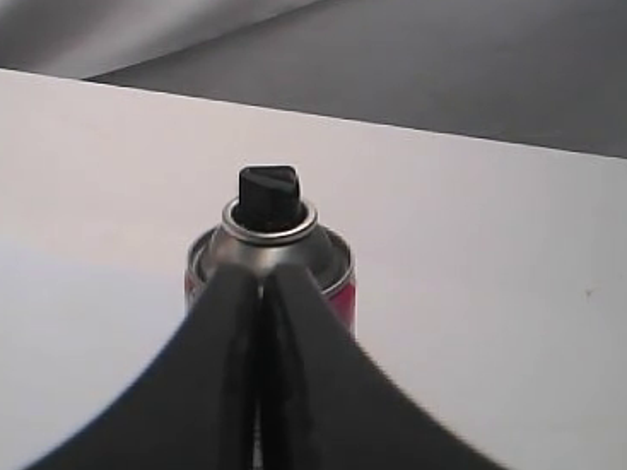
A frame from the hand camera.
If I'm looking through this camera, how far away is the point at [424, 29] (centimetres)?
94.2cm

i need the depth for the point at [397, 202]
Give it in centimetres.
59.2cm

So how far away from us is the point at [202, 212] in this picture (centimetres)?
57.1cm

